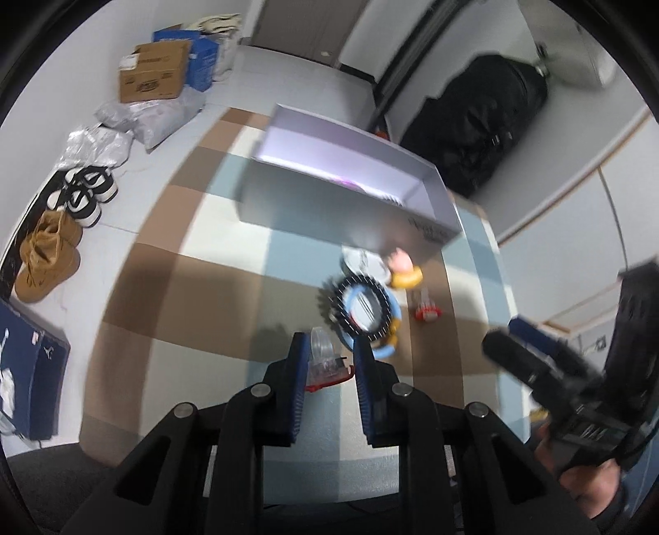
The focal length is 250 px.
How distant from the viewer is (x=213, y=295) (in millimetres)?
158

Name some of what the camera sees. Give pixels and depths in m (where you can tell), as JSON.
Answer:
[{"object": "cardboard box", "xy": [155, 76]}, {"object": "blue bangle", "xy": [384, 325]}, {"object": "black bead bracelet", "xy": [358, 307]}, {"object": "white badge", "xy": [363, 264], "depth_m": 0.214}]

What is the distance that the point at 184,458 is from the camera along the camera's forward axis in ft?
0.152

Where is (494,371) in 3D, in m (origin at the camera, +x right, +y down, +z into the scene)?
(0.185, 0.101, 0.227)

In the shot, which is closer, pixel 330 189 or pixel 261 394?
pixel 261 394

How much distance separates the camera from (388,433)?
6.4 cm

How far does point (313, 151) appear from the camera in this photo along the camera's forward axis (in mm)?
234

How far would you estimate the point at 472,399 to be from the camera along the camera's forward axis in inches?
7.85

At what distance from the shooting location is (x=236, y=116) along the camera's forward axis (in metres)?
0.253

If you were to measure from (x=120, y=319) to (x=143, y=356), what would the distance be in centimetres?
3.0

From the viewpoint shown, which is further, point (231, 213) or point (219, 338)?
point (231, 213)

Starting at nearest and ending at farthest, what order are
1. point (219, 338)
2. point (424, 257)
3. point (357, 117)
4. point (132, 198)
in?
1. point (219, 338)
2. point (424, 257)
3. point (132, 198)
4. point (357, 117)

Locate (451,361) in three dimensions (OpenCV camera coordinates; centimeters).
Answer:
(11.5, 7.6, 21.0)

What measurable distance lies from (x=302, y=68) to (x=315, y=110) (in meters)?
0.793

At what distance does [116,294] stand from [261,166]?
13.1 centimetres

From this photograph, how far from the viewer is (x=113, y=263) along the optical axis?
487mm

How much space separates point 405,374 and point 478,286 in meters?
0.169

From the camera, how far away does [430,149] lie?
0.493 m
